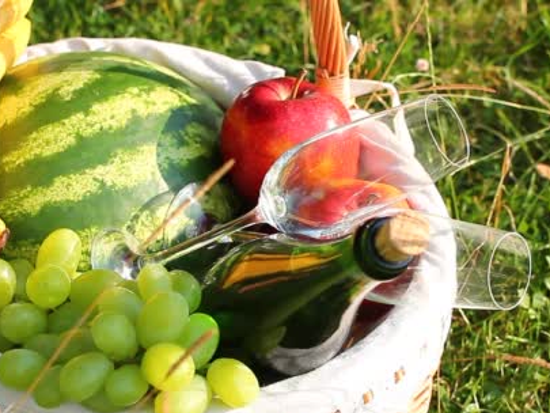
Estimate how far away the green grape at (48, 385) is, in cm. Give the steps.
Edges: (54, 365), (54, 407)
Real size ≈ 2.3 cm
Size in pixels = 407 - 365 = 42 px
Focal length ≈ 1900 px
Depth = focal length · real size / size in pixels = 1900 · 2.3 / 42 = 104.0 cm
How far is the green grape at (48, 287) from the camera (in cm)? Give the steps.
Edges: (25, 287), (71, 287)
Real size ≈ 2.6 cm
Size in pixels = 71 - 25 = 46 px
Depth = focal length · real size / size in pixels = 1900 · 2.6 / 46 = 107.4 cm
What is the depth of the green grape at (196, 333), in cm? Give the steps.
Edges: (199, 312), (199, 369)
Real size ≈ 3.2 cm
Size in pixels = 369 - 312 = 57 px
Depth = focal length · real size / size in pixels = 1900 · 3.2 / 57 = 106.7 cm
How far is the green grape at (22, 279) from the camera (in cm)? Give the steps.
Edges: (19, 258), (26, 299)
Real size ≈ 2.5 cm
Size in pixels = √((26 - 19)² + (299 - 258)²) = 42 px
Depth = focal length · real size / size in pixels = 1900 · 2.5 / 42 = 113.1 cm
